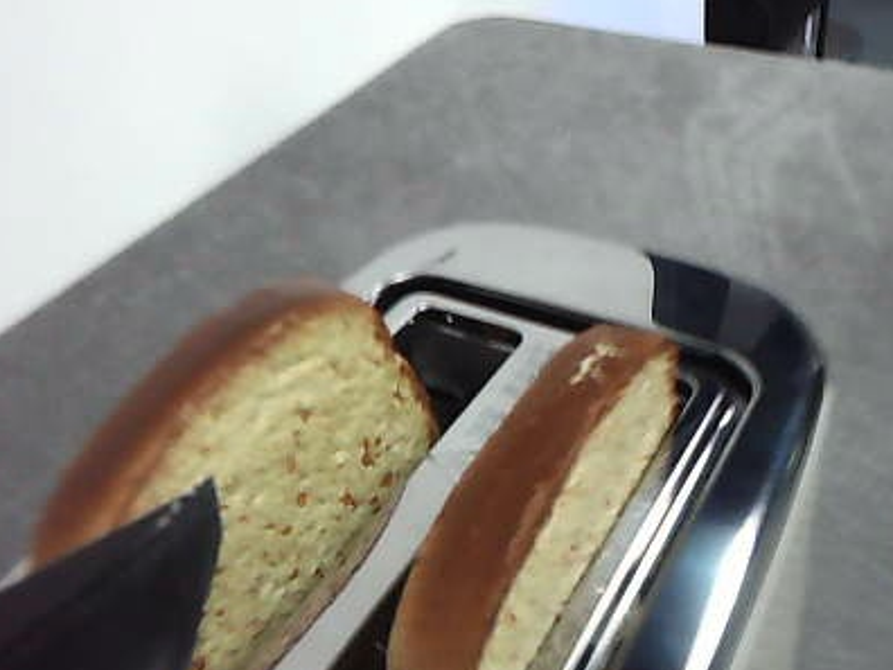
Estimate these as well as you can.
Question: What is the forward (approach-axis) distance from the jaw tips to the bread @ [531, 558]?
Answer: ~47 mm

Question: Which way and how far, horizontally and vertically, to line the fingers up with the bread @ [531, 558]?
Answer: left by 7 mm and down by 39 mm

